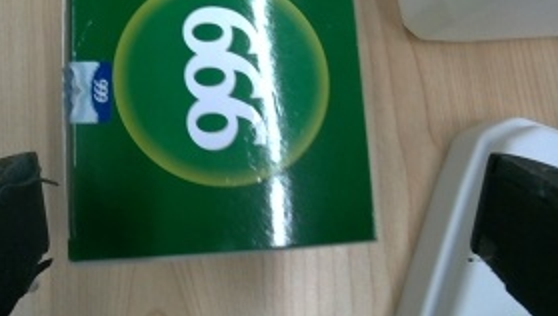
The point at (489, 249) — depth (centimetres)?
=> Close to 9.1 cm.
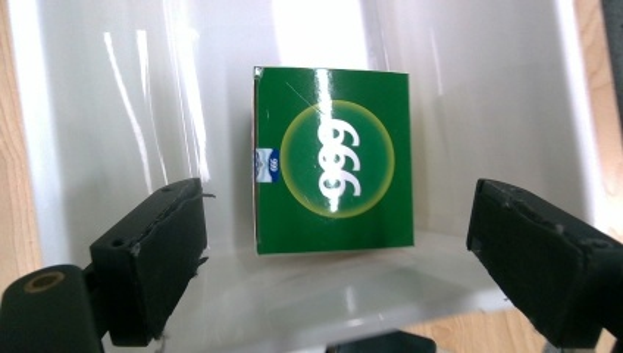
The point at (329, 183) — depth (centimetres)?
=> Close to 14.7 cm.
